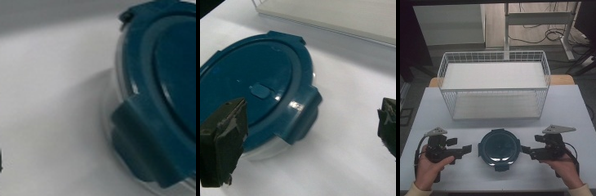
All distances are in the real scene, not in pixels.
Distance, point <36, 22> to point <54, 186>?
~5.4 inches.
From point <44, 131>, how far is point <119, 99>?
~2.6 inches.
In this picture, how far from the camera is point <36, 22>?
~10.2 inches.
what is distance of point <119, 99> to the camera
~6.6 inches.
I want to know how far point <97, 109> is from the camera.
~9.4 inches.
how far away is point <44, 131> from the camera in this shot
~8.2 inches.
